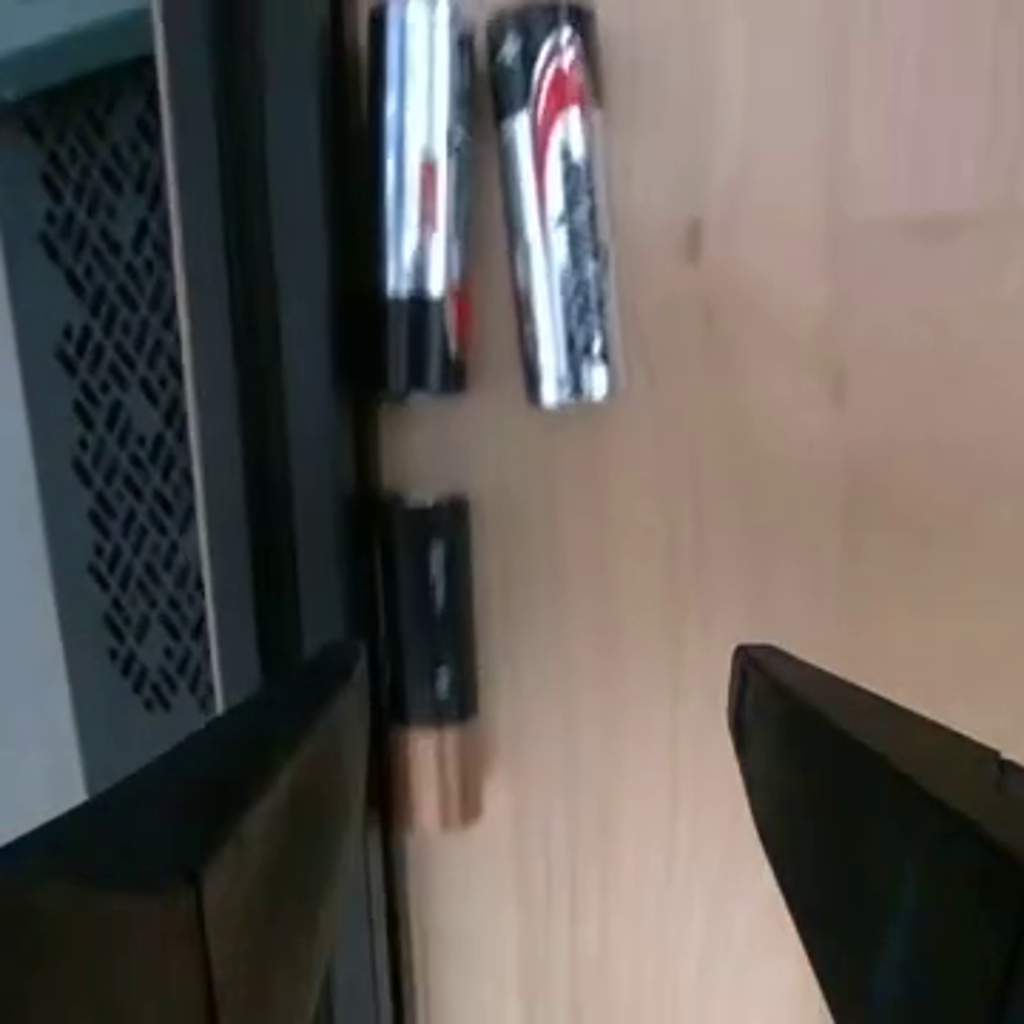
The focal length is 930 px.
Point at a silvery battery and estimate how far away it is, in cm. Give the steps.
Position in the image: (550, 52)
Edge pixels: (507, 210), (603, 200)
Apparent size = √((603 − 507)² + (210 − 200)²) = 97 px
True size ≈ 1.2 cm
Depth = focal length × true size / apparent size = 930 × 1.2 / 97 = 11.5 cm
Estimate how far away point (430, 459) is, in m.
0.13
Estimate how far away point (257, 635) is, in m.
0.12
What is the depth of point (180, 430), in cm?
42.2
